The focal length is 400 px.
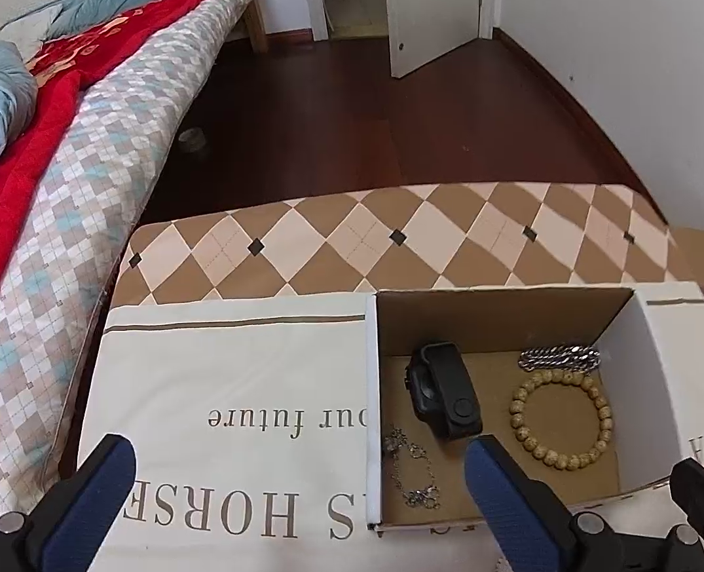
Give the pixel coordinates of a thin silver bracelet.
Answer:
[410,475]

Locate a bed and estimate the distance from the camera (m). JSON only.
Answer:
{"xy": [33, 216], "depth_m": 0.367}

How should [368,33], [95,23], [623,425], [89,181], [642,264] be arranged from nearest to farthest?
[623,425]
[642,264]
[89,181]
[95,23]
[368,33]

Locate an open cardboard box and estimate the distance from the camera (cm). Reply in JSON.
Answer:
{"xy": [505, 311], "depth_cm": 23.3}

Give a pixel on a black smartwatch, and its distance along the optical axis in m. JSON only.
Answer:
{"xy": [446, 400], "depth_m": 0.198}

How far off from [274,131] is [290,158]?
0.183 metres

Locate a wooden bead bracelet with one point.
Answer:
[560, 419]

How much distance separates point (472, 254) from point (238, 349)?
0.658 ft

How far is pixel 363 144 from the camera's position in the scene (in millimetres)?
1186

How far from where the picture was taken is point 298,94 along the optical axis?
4.673 feet

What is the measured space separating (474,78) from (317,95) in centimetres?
66.0

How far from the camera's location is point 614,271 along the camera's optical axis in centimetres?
31.0

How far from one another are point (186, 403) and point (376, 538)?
15.9 centimetres

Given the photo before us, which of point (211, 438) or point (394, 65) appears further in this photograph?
point (394, 65)

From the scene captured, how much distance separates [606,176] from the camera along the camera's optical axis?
1103 millimetres

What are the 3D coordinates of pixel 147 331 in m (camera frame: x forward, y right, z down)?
(0.294, -0.164, 0.036)

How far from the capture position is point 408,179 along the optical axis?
3.530 ft

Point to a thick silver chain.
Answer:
[560,358]

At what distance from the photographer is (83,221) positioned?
384 millimetres

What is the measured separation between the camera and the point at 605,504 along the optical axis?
0.199m

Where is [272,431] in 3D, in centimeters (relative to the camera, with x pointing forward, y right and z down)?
(24.4, -5.0, 9.4)

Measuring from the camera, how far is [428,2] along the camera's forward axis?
4.400 ft

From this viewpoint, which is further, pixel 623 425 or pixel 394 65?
pixel 394 65
